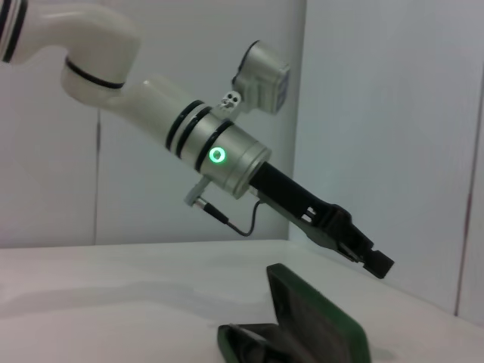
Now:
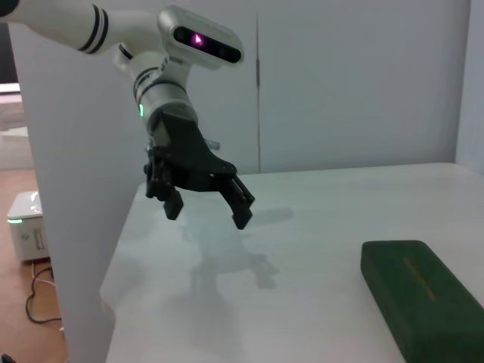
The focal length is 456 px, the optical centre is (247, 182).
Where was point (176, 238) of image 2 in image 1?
out of view
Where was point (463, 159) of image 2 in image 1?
[295, 237]
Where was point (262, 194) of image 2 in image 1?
[100, 268]
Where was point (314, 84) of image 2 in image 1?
[160, 154]
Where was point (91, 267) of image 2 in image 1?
out of view
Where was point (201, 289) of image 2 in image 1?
out of view
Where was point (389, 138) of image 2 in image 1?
[231, 214]
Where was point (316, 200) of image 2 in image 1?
[158, 273]
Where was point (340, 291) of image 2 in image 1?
out of view
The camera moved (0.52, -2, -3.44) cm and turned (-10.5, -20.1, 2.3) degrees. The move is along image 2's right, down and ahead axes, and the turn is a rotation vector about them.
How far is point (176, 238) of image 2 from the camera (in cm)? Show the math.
Match in image 1: out of view, so can't triangulate
Depth ≈ 57.0 cm
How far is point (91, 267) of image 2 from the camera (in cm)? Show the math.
Match in image 1: out of view, so can't triangulate
Depth ≈ 81.1 cm
